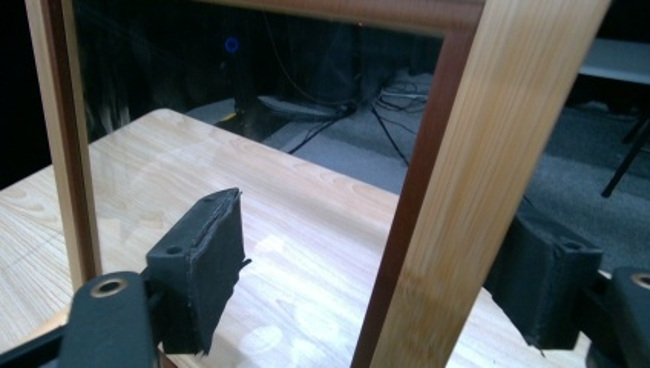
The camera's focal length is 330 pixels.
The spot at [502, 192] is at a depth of 6.8 centimetres.
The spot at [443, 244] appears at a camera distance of 8.3 centimetres.
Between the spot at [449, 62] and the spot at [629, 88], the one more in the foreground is the spot at [449, 62].
